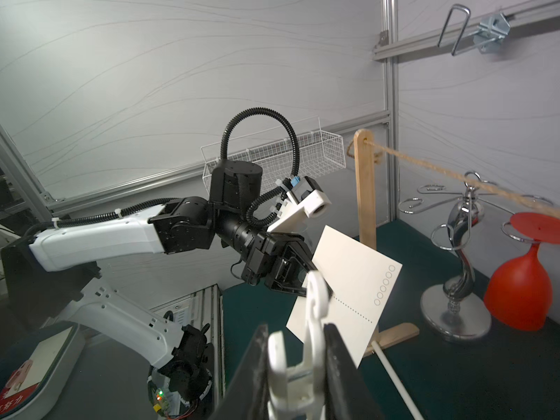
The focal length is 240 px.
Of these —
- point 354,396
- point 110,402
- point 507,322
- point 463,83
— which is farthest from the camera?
point 110,402

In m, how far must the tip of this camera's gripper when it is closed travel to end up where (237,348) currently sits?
0.614

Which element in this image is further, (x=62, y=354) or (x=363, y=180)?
(x=62, y=354)

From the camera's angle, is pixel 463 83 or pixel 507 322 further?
pixel 463 83

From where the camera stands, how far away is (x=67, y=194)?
2.065ft

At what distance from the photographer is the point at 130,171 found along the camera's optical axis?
64.6 centimetres

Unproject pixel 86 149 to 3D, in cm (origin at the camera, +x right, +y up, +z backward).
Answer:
(-47.2, 13.9, -60.2)

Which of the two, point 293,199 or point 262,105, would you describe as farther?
point 262,105

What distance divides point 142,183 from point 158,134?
0.130 meters

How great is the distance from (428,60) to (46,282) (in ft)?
2.963

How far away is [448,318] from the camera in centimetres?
53.7

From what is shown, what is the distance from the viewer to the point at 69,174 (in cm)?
61.3

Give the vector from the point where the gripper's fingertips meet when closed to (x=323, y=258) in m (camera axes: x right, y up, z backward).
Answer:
(0.055, -0.013, -0.224)

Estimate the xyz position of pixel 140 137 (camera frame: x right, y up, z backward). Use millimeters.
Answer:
(-356, 175, -621)

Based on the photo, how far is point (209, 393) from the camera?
21.05 inches

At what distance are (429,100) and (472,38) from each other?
19.7 centimetres

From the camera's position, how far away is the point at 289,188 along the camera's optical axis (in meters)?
0.334

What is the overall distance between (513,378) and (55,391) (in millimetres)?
1023

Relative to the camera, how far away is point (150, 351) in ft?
1.525

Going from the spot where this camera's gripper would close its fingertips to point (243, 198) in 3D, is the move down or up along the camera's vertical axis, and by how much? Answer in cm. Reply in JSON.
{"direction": "up", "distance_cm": 6.5}

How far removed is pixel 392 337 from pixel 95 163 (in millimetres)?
827

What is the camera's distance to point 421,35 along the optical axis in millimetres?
545

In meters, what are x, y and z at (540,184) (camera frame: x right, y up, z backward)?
(0.524, 0.048, -0.442)

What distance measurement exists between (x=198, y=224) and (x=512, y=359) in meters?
0.667

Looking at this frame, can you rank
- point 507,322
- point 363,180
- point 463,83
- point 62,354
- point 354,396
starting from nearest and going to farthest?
point 354,396 < point 363,180 < point 507,322 < point 463,83 < point 62,354

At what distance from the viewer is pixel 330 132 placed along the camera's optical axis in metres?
0.735

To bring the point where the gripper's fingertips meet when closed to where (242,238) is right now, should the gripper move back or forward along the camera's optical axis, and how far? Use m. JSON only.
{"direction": "forward", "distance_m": 0.258}
